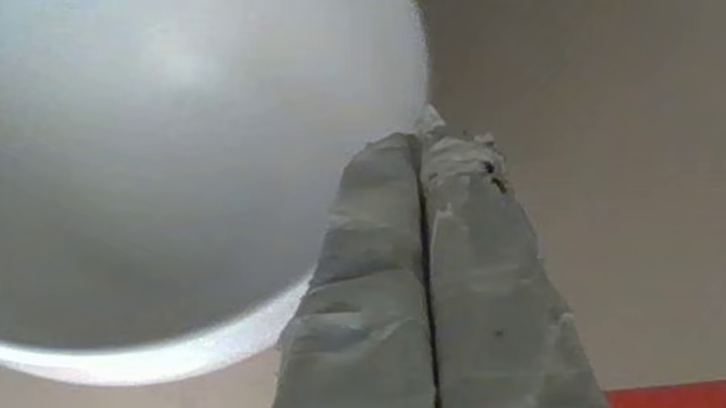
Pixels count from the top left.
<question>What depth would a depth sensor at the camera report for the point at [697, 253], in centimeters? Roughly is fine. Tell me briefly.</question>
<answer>The depth is 22cm.</answer>
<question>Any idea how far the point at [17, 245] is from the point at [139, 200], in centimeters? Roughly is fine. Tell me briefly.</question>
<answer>Around 3cm, point to point.</answer>
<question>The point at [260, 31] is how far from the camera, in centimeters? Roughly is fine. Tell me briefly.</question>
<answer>22cm, roughly.</answer>
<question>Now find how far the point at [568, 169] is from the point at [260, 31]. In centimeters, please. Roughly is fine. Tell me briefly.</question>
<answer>I get 9cm.</answer>
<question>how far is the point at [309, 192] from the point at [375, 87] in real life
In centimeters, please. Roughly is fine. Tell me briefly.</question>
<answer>Looks like 3cm.</answer>
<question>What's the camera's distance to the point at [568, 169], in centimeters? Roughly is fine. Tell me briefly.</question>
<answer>Estimated at 23cm.</answer>
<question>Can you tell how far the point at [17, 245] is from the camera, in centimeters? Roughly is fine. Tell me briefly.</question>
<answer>About 19cm.</answer>
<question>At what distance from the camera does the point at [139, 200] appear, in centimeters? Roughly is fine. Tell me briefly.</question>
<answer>Estimated at 21cm.</answer>
